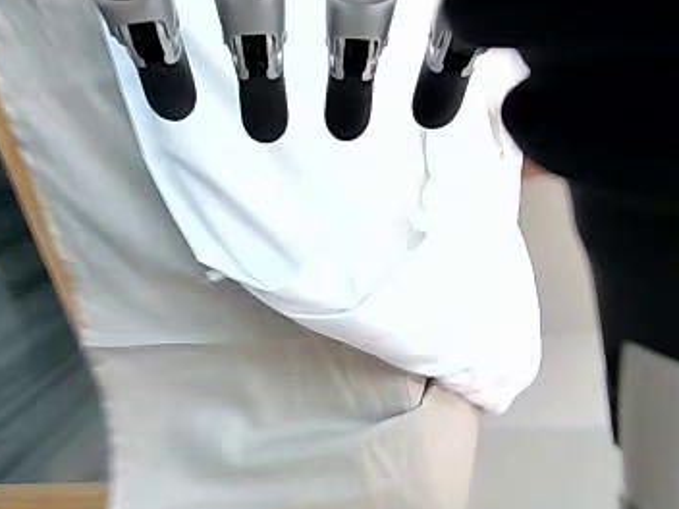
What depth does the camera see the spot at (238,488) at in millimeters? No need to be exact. The camera is 481 millimetres from the spot at (238,488).
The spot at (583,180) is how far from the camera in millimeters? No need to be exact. 67 millimetres.
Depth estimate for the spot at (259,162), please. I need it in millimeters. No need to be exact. It's roughly 388 millimetres from the lens.
